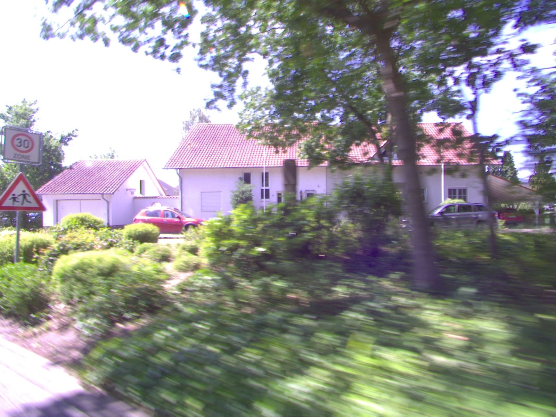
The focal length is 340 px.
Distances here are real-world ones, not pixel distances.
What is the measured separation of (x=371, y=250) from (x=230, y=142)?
67.5 feet

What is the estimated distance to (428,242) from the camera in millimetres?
4557

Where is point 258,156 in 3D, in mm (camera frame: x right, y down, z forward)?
(-1388, -3528, 24364)

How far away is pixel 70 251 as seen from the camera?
7325mm

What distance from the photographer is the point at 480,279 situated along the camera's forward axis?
5.56 metres

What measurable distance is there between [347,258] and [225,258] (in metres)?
3.16

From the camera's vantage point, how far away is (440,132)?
29.3 ft

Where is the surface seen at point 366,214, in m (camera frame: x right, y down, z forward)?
(2.07, 0.15, 7.81)

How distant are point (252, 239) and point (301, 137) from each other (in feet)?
7.85

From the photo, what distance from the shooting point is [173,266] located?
7951 millimetres

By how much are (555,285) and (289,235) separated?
4.32 metres

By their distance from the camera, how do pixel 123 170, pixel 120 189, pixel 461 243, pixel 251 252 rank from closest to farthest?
pixel 251 252 < pixel 461 243 < pixel 120 189 < pixel 123 170

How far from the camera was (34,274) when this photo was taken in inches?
212

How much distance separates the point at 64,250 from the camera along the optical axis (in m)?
7.34

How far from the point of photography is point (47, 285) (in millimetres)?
6766

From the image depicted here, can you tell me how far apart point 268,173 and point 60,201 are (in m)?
13.3

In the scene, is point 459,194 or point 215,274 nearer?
point 215,274

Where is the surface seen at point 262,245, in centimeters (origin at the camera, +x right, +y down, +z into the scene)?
(-28, 68, 652)

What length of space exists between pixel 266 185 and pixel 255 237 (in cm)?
1781

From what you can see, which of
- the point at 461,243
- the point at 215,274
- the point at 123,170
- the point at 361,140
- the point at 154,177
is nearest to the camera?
the point at 215,274

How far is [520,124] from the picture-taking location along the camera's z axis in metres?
4.04

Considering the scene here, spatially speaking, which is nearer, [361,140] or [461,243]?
[461,243]

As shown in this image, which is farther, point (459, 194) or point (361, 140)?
point (459, 194)
